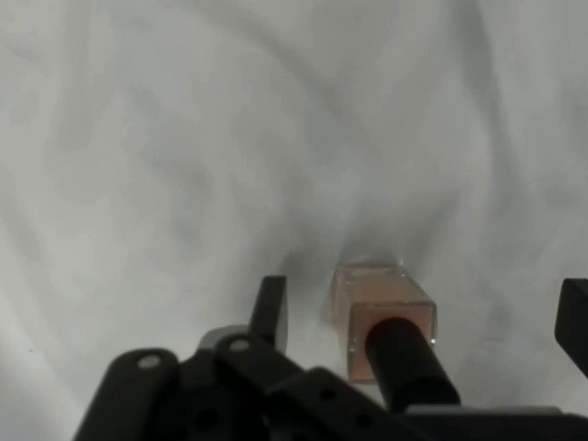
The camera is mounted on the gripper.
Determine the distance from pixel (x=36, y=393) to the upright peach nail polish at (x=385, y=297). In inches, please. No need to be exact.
About 5 in.
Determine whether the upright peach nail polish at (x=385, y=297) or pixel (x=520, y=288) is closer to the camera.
The upright peach nail polish at (x=385, y=297).
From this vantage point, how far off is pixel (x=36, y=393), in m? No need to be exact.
About 0.20 m.
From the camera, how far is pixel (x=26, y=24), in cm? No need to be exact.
About 17 cm.
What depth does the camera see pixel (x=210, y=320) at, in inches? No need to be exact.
About 8 in.
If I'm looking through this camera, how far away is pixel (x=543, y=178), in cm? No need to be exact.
About 19 cm.
